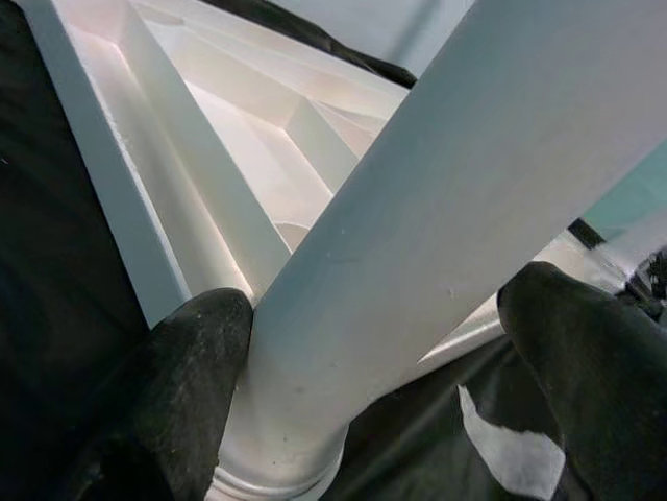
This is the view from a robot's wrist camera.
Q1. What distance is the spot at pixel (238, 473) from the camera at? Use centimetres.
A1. Around 9.9 cm.

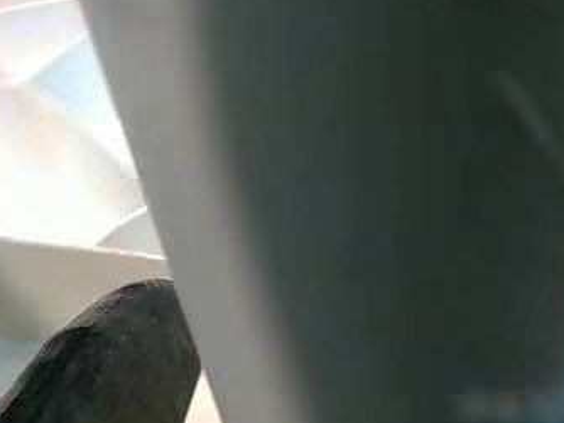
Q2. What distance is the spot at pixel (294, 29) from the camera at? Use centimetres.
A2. Around 6.1 cm.

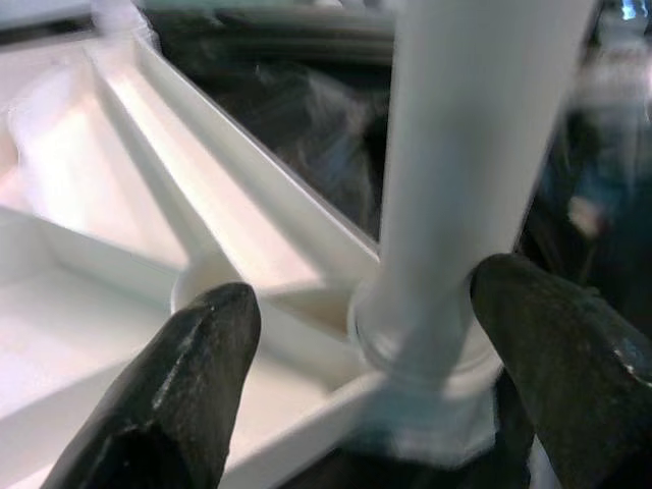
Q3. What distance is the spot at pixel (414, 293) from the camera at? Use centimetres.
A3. Around 10.5 cm.

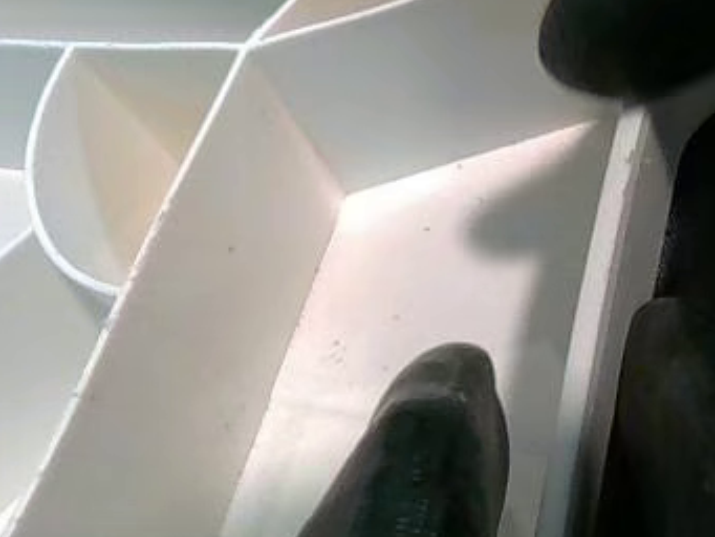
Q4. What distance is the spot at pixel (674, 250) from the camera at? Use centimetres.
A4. Around 11.7 cm.

